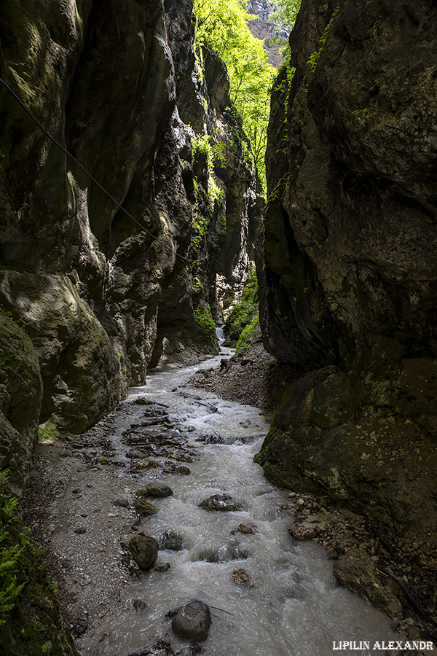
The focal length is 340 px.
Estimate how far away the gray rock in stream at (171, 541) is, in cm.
395.1
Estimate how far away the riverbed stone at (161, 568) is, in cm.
356.1
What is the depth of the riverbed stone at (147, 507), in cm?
451.2
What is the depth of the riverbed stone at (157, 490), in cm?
493.4
